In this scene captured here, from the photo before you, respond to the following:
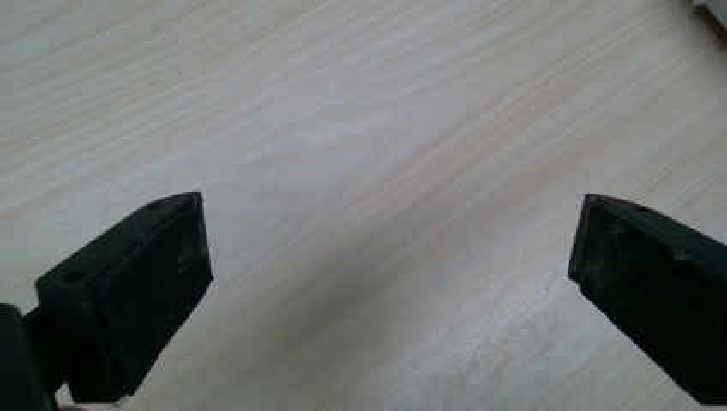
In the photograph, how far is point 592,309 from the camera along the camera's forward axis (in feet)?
0.55

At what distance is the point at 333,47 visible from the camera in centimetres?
18.5

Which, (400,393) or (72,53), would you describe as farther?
(72,53)

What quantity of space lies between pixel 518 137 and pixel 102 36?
205 millimetres

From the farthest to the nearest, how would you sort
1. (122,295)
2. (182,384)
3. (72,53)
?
1. (72,53)
2. (182,384)
3. (122,295)

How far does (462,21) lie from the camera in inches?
7.79

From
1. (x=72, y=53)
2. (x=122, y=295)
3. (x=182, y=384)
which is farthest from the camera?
(x=72, y=53)

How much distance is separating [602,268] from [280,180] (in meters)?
0.12

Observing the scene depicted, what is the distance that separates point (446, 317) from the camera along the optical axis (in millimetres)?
158

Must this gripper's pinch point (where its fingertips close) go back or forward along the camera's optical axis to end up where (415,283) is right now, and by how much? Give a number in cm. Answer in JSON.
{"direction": "forward", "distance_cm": 4.7}

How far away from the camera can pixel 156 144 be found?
0.16m

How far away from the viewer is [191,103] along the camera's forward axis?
0.558 feet

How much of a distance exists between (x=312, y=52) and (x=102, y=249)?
14.6 centimetres

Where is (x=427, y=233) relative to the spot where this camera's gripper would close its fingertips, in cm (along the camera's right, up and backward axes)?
(1.9, -0.5, -5.3)

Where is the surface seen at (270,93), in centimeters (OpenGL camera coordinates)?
(-4.4, 5.3, -17.6)

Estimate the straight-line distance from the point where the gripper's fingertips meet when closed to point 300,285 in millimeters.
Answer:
61

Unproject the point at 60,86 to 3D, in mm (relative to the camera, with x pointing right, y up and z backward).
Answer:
(-136, 54, -166)

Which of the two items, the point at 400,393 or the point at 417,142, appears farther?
the point at 417,142

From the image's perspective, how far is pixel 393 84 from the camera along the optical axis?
0.18 meters

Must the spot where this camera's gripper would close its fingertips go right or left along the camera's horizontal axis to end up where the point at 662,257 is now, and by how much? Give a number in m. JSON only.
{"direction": "right", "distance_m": 0.048}

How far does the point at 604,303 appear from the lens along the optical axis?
0.09 m

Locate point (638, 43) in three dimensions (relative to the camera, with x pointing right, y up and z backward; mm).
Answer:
(155, 91, -208)

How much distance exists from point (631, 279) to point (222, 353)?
0.453 feet

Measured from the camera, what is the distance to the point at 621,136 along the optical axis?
19.1 cm

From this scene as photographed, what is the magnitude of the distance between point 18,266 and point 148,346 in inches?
4.79

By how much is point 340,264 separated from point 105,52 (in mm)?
147

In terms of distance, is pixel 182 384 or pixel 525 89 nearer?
pixel 182 384
